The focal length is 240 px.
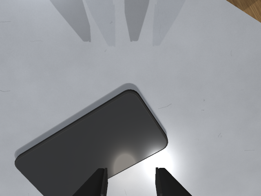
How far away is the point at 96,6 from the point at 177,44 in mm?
73

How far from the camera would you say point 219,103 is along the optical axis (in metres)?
0.226

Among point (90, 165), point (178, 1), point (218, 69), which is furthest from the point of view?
point (90, 165)

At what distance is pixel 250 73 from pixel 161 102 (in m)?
0.082

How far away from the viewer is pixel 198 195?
26.4 cm

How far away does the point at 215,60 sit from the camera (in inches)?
8.33

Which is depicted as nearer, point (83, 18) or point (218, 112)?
point (83, 18)

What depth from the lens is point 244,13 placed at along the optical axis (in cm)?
19.8

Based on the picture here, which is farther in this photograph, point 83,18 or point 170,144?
point 170,144

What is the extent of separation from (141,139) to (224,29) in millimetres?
120

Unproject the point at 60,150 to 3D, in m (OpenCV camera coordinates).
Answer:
(-0.067, 0.050, 0.234)

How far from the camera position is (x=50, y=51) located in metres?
0.208

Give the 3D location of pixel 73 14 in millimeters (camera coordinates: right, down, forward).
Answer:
(-46, -68, 198)

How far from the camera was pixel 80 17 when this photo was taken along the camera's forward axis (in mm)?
198

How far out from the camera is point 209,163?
25.0 cm

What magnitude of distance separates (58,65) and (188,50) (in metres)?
0.113

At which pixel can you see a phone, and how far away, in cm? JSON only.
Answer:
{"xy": [94, 145], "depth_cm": 23.2}

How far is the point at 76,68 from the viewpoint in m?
0.214
